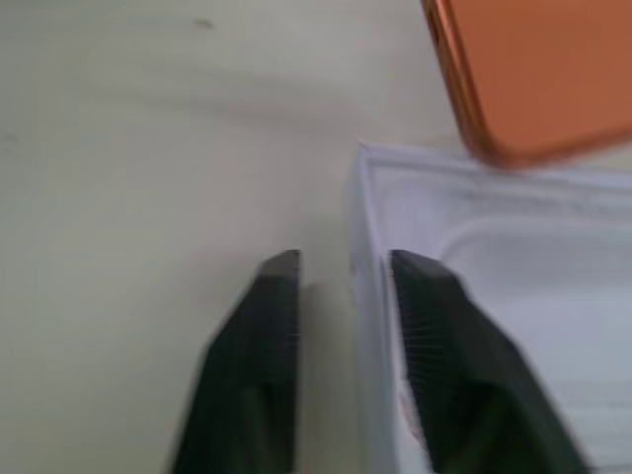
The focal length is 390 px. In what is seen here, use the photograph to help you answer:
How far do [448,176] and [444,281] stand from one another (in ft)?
0.207

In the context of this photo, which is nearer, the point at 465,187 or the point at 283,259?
the point at 283,259

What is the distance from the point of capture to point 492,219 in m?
0.128

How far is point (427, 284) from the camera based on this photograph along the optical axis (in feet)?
0.252

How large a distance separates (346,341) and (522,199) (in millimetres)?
83

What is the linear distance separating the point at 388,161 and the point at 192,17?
0.328 feet

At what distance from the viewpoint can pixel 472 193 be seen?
0.426ft

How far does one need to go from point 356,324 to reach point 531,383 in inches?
1.98

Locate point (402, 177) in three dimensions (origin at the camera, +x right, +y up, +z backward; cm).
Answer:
(2.9, 1.9, -12.5)

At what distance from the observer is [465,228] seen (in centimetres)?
12.2

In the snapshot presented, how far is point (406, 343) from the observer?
82 millimetres

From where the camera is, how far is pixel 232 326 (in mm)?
72

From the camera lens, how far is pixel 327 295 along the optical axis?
11.0 centimetres

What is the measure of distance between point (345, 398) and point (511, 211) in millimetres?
85

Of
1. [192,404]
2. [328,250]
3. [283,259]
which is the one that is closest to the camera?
[192,404]

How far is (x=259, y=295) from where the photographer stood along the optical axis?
7.7cm

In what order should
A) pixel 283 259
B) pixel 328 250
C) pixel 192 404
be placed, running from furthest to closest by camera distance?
pixel 328 250 > pixel 283 259 > pixel 192 404

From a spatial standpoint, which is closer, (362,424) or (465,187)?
(362,424)

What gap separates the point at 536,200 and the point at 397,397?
0.091 metres

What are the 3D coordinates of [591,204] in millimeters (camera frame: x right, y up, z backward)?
(105, 12, -145)

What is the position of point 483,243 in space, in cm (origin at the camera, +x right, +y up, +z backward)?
(5.4, -0.2, -12.2)

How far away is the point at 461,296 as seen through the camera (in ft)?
0.245
